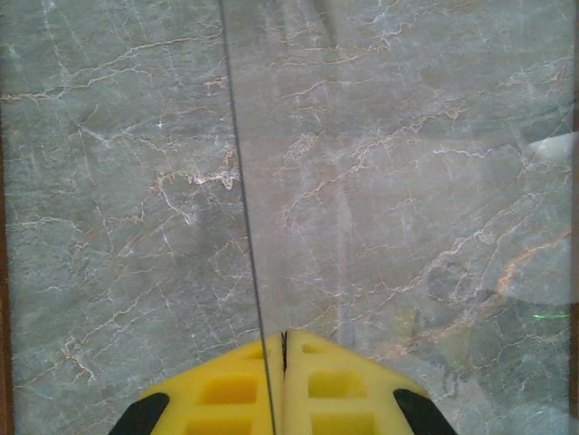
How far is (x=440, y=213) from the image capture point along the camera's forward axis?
191 mm

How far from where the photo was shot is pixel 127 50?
0.163m

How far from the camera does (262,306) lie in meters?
0.178

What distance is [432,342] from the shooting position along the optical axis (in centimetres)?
19.3

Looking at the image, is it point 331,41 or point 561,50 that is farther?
point 561,50

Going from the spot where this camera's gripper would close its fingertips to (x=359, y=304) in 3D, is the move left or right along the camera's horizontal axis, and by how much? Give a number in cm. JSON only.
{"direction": "right", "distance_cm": 3.8}

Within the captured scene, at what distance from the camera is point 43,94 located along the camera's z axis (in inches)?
6.24

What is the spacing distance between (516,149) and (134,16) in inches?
8.22

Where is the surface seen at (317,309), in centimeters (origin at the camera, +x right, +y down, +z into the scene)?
(1.7, 4.7, 18.2)

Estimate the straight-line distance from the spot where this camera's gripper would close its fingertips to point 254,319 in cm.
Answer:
8.7

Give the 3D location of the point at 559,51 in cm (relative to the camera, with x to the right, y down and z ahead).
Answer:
(15.4, -9.4, 19.9)

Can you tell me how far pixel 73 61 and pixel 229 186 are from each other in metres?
0.089

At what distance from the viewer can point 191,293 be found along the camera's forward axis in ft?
0.565

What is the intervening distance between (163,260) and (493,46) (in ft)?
0.680

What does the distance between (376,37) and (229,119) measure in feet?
0.286

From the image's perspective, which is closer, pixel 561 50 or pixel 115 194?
pixel 115 194

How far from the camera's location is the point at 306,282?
0.181 metres

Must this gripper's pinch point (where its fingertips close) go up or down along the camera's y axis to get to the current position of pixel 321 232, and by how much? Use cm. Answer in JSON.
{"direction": "up", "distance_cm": 2.8}

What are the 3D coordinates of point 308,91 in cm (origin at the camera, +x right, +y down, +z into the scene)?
(1.1, -6.3, 17.7)

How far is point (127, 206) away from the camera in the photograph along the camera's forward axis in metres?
0.166

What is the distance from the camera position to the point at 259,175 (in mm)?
175

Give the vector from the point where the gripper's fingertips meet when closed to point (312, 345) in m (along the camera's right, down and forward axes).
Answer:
(0.005, -0.005, -0.012)

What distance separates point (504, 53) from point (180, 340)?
228mm

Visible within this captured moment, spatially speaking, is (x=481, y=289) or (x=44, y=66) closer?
(x=44, y=66)

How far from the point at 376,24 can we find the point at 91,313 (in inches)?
7.85
